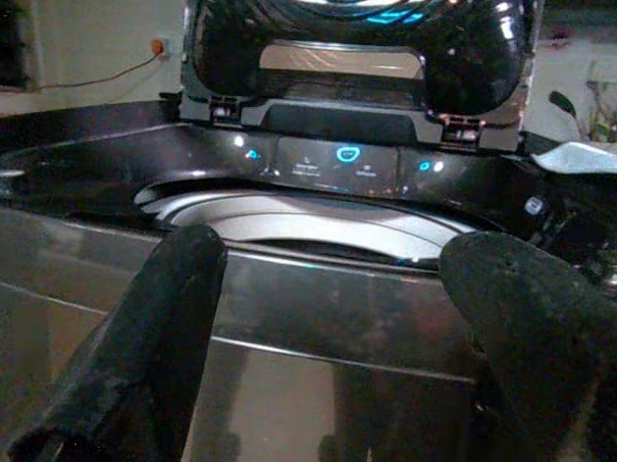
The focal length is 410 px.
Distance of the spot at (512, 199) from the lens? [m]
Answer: It's 0.459 metres away.
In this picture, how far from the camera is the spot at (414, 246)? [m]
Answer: Around 0.611 metres.
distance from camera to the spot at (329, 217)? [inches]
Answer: Estimated at 25.5 inches.
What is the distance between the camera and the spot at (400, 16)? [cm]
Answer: The camera is 53.9 centimetres from the spot at (400, 16).
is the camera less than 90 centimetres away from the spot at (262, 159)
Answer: Yes.
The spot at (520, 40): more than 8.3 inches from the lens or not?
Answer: Yes.
